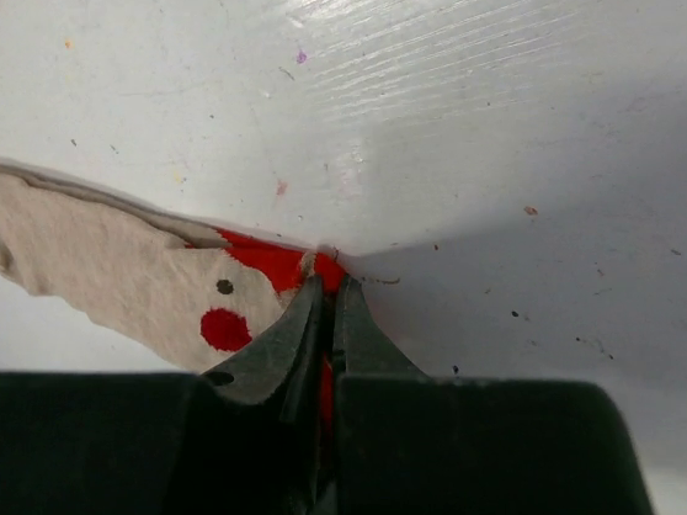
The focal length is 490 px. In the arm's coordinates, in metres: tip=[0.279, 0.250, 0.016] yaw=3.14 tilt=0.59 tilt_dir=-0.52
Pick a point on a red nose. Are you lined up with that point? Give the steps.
Red nose: pixel (224, 330)
Going straight down, the gripper lands at: (345, 278)
Gap right in the picture ~ -0.049 m
Gap up in the picture ~ -0.039 m
Picture right, in the arm's axes = (cos(yaw), sin(yaw)) = (cos(3.14), sin(3.14)) = (-1.000, 0.002)
Picture up, in the arm's axes = (-sin(yaw), cos(yaw)) = (-0.002, -1.000)
Move = gap right * picture right + gap up * picture up = -0.049 * (-1.000, 0.002) + (-0.039) * (-0.002, -1.000) = (0.049, 0.039) m
Goal = tip + move = (0.279, 0.250) + (0.049, 0.039) = (0.328, 0.289) m
Distance to move = sqrt(0.049**2 + 0.039**2) = 0.063 m
Lined up (within 0.02 m)? 0.063 >= 0.02, so no
